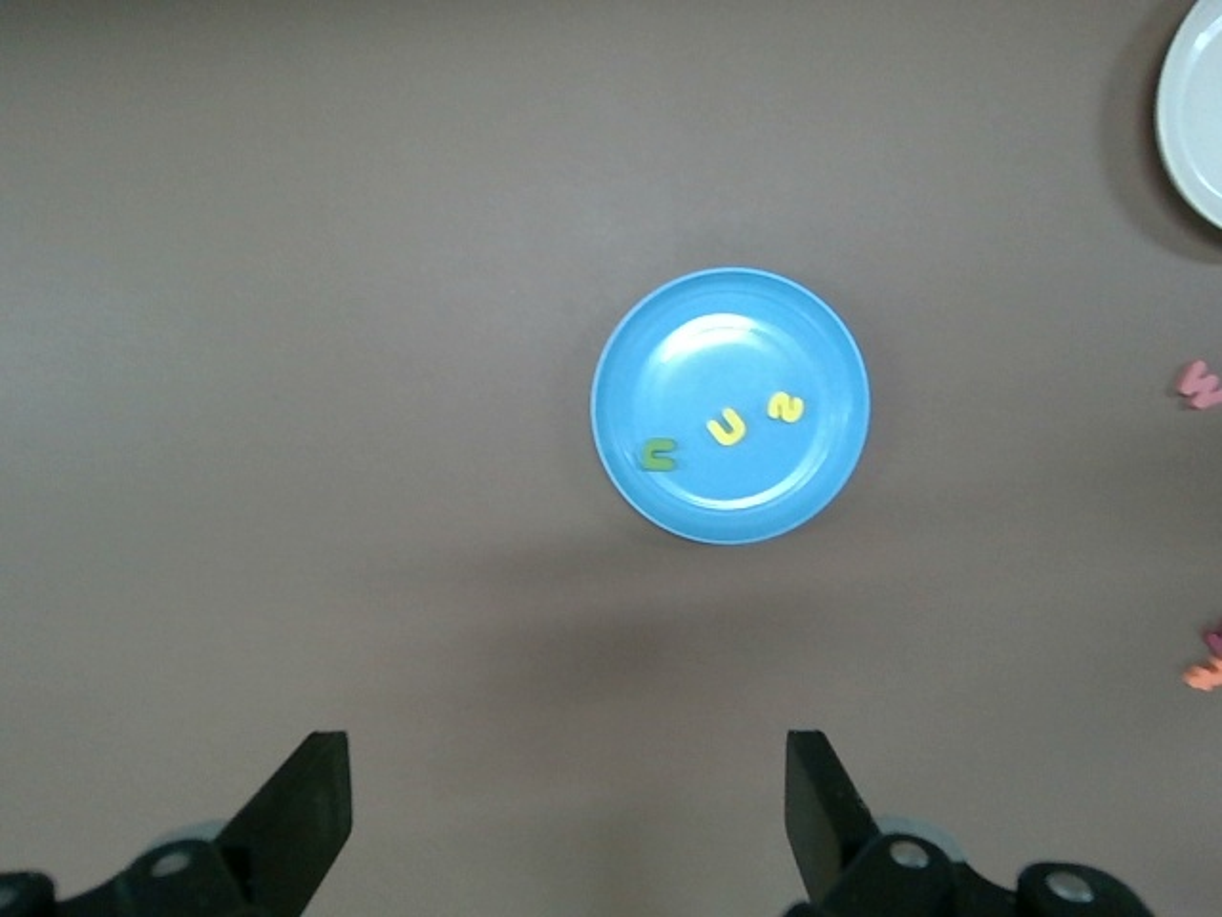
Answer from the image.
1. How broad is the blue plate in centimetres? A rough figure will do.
Around 20 centimetres.
